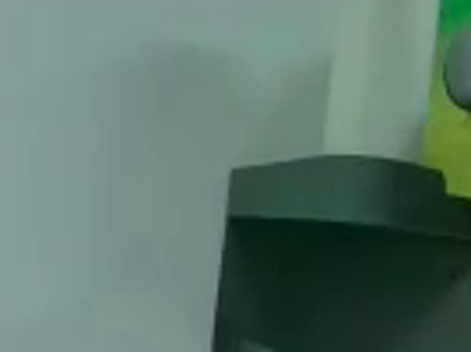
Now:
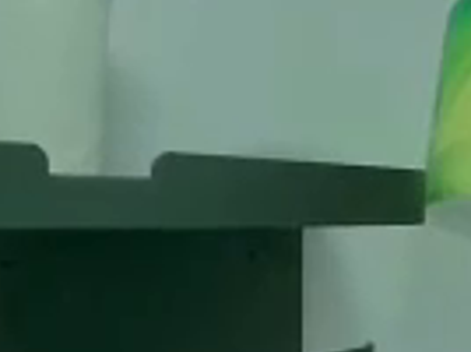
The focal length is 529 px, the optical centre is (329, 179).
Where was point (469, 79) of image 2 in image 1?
moved
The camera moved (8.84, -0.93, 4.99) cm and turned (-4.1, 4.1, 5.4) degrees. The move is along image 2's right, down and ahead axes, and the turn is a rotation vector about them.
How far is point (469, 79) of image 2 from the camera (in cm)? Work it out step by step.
Same point in image 1: it moved, so can't triangulate
Depth by eye: about 19.2 cm
